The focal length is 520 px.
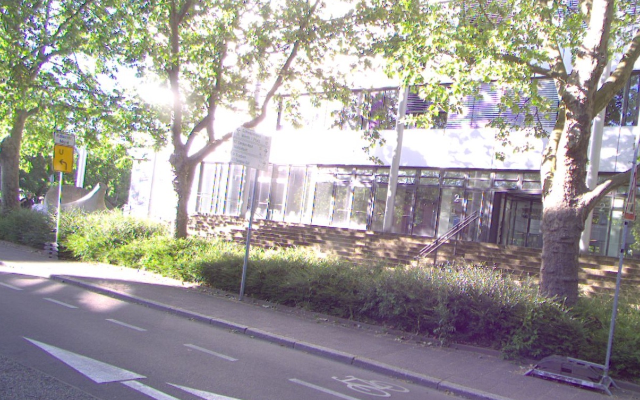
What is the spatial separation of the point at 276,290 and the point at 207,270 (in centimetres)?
226

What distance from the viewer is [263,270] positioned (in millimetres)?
11935

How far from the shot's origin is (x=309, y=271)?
11776mm

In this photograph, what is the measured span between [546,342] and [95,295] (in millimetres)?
8776

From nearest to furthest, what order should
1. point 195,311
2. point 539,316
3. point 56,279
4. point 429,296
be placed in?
1. point 539,316
2. point 429,296
3. point 195,311
4. point 56,279

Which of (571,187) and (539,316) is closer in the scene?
(539,316)

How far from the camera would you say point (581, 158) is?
8.19 metres

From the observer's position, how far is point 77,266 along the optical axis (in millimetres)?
14934

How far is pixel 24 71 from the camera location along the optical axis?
18.3 m

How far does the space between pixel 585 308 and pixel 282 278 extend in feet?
20.8

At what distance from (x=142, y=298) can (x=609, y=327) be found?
8.75 metres

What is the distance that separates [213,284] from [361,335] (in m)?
4.83

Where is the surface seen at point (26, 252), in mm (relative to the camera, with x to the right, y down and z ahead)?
(-8876, 1624, 17539)

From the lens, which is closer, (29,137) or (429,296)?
(429,296)

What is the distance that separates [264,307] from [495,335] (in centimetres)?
503

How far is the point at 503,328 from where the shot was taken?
315 inches

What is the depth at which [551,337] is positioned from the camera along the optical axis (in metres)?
7.50

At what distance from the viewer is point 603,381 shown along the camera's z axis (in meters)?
6.47

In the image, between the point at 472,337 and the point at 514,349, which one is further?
the point at 472,337

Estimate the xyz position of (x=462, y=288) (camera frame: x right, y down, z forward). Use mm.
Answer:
(2448, 1452, 8678)

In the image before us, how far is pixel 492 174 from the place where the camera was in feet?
72.3

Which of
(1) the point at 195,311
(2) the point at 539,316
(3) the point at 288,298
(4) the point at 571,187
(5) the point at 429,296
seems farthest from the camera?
(3) the point at 288,298

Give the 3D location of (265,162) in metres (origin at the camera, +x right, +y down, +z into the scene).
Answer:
(-1.13, -0.76, 11.80)
